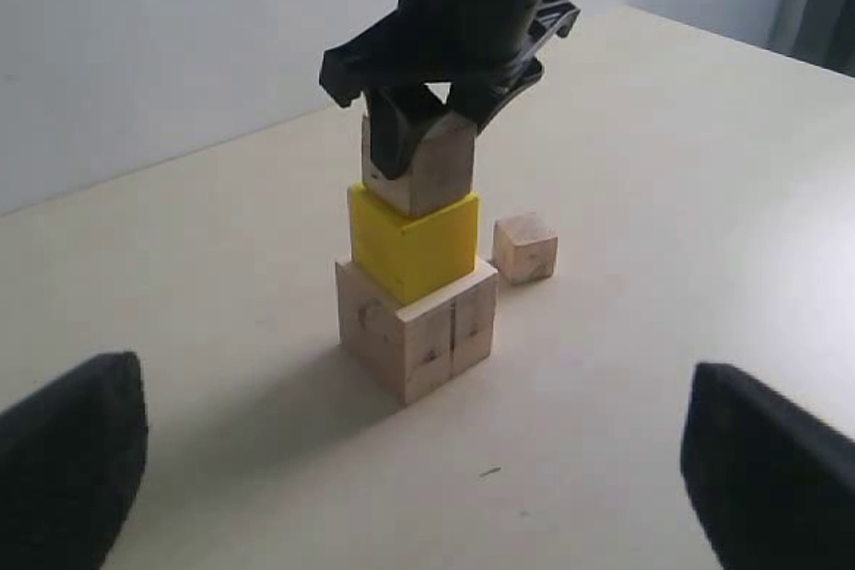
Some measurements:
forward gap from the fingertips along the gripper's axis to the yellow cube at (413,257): 29.7 centimeters
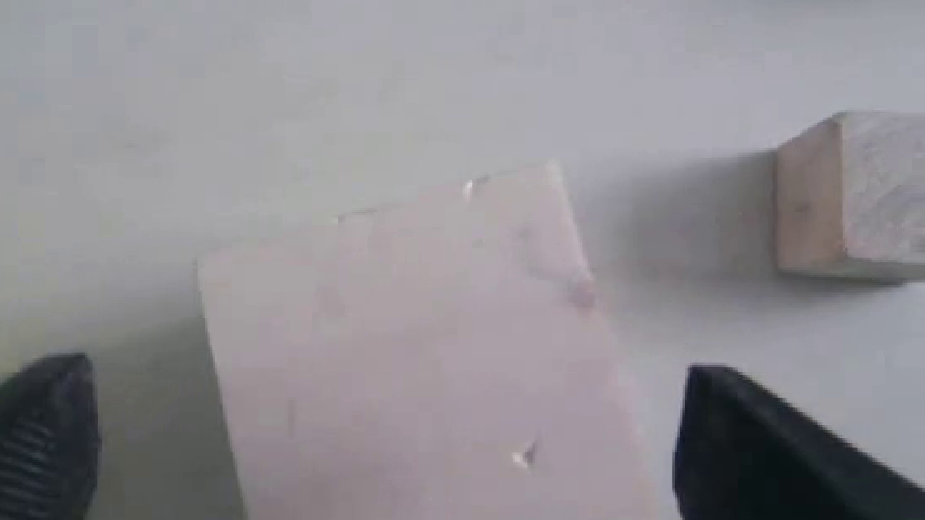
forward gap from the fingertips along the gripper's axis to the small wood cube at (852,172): 9.5 centimeters
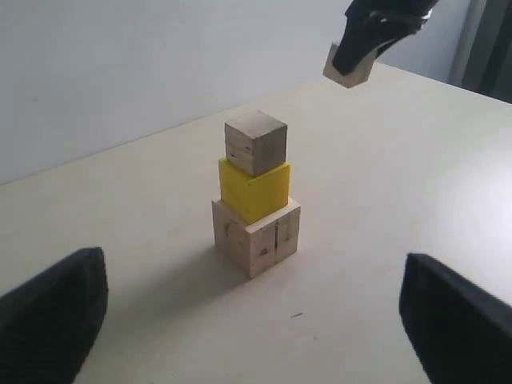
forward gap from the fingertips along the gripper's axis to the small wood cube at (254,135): 29.2 centimeters
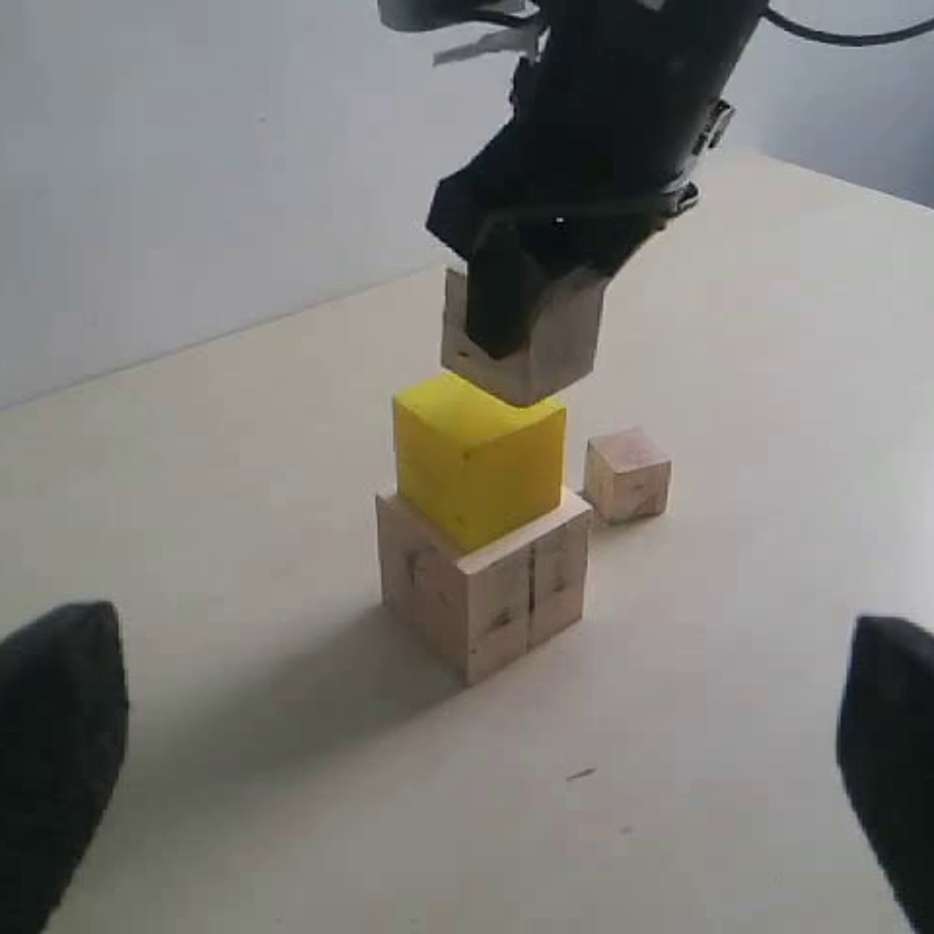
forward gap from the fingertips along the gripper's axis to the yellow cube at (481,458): 29.2 centimeters
